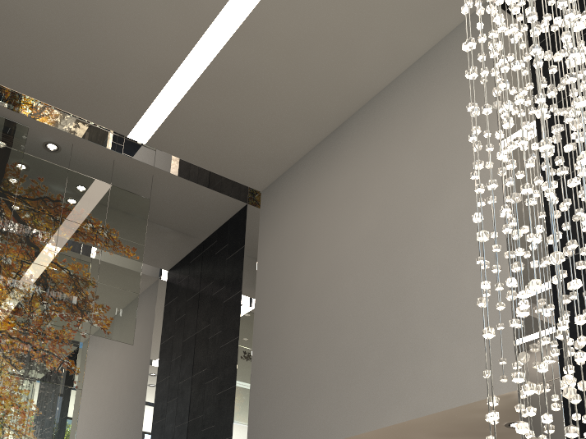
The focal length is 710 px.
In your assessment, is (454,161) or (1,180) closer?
(454,161)

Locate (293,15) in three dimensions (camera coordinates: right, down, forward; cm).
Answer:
(-1, -158, 611)

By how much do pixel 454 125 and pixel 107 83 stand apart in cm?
316

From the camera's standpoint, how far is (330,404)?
580 centimetres

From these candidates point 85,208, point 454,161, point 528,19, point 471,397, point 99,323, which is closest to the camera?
point 528,19

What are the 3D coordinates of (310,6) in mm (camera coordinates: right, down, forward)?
(127, -1620, 6043)

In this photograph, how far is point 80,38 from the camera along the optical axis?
637 centimetres

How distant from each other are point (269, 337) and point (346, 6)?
9.90ft

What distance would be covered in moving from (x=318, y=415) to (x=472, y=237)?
1.99 metres

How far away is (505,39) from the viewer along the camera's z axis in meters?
5.61

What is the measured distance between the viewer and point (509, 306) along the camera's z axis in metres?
4.62

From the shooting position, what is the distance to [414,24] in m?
6.17

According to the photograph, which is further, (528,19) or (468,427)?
(468,427)

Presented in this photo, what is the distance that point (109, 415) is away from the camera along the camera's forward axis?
741 centimetres

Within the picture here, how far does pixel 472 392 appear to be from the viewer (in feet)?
15.1

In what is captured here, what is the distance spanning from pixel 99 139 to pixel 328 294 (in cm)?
293

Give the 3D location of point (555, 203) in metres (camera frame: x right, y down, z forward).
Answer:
(1.21, -0.06, 3.41)

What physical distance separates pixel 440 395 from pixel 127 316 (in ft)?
11.5

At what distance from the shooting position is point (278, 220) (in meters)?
7.66

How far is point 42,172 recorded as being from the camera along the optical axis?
23.6ft

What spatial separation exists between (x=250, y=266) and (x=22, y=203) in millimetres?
2428

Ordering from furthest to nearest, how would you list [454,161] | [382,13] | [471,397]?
[382,13] > [454,161] > [471,397]
